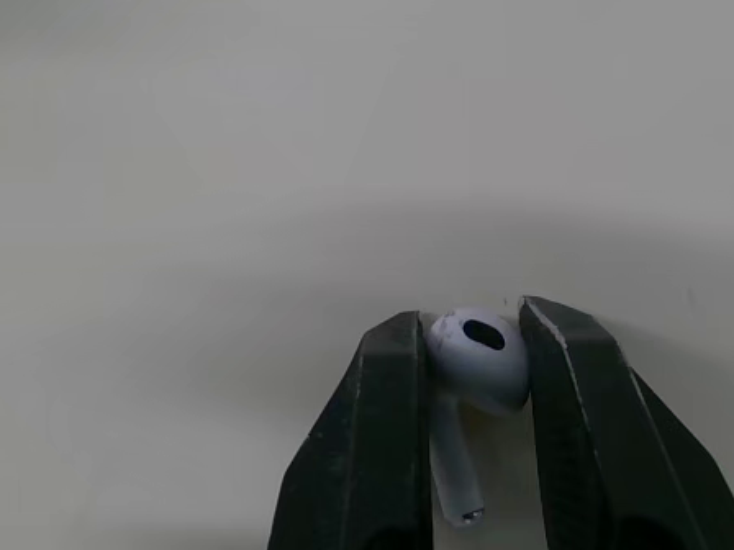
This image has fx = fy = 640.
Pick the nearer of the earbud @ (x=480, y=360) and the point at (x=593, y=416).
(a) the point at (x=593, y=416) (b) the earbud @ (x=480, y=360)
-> a
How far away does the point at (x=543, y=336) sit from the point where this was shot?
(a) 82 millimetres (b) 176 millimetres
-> a
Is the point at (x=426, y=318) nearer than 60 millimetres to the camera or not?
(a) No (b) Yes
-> a
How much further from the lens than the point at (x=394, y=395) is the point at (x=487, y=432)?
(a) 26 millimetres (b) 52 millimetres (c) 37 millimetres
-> a
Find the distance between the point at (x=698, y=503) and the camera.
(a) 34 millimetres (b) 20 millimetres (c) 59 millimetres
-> c
